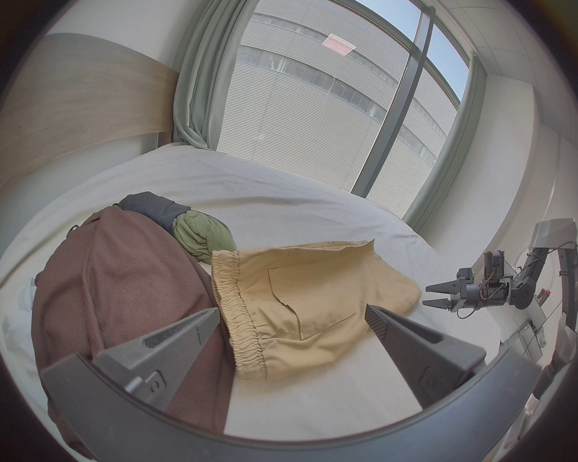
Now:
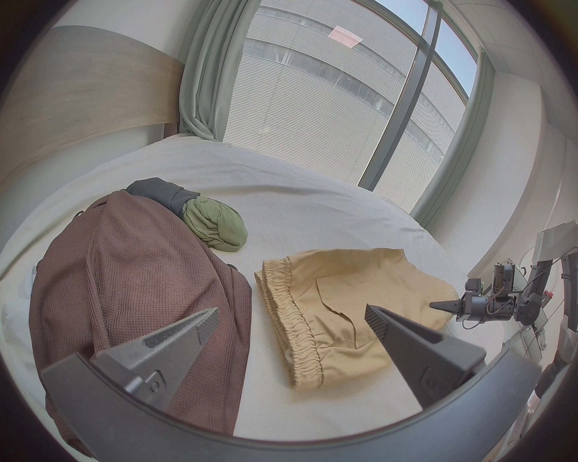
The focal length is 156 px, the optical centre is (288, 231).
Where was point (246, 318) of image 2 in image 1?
hidden
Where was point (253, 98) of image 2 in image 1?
[246, 107]
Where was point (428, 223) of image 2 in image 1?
[421, 227]
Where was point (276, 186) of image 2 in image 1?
[267, 197]
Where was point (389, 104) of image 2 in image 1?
[382, 110]
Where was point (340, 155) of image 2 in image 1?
[333, 163]
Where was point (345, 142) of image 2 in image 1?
[338, 150]
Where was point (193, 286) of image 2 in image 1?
[181, 302]
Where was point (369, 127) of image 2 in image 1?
[362, 134]
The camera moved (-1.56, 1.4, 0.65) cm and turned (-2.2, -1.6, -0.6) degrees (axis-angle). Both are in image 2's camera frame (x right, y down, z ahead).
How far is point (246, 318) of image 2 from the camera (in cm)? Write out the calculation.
Same point in image 1: hidden, so can't triangulate
Estimated depth: about 17.1 cm
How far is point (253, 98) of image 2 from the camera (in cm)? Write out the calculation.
Same point in image 1: (246, 107)
Lens distortion: too large to triangulate
Estimated depth: about 86.5 cm
